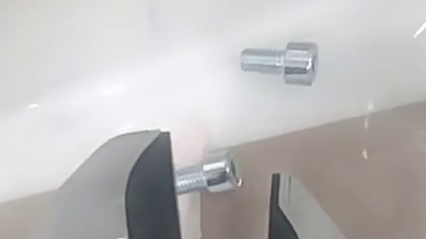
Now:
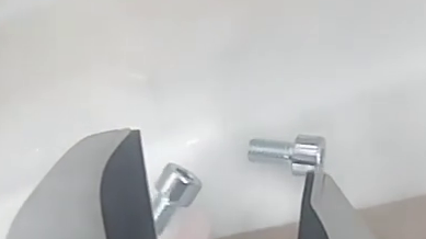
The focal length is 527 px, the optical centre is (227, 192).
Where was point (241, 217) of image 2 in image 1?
[234, 129]
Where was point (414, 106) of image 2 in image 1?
[407, 14]
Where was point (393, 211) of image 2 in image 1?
[387, 118]
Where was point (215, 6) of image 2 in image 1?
out of view
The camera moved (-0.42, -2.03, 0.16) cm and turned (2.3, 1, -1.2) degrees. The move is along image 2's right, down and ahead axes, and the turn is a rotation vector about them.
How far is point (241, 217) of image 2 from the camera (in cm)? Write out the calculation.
Same point in image 1: (234, 129)
Lens distortion: small
Without the rotation = (234, 129) rotated by (-2.3, -1, 1.2) degrees = (226, 150)
Parallax in y = 150 - 217 = -67 px
Pixels from centre = 150 - 192 = -42 px
Depth = (focal length × move down - pixels from centre × move ahead) / parallax = (527 × (-2.03) - (-42) × 0.16) / (-67) = (-1069.81 - (-6.72)) / (-67) = -1063.09 / (-67) = 15.9 cm
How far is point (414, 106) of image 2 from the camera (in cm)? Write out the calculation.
Same point in image 1: (407, 14)
Lens distortion: small
Without the rotation = (407, 14) rotated by (-2.3, -1, 1.2) degrees = (398, 42)
Parallax in y = 42 - 106 = -64 px
Pixels from centre = 42 - 192 = -150 px
Depth = (focal length × move down - pixels from centre × move ahead) / parallax = (527 × (-2.03) - (-150) × 0.16) / (-64) = (-1069.81 - (-24)) / (-64) = -1045.81 / (-64) = 16.3 cm
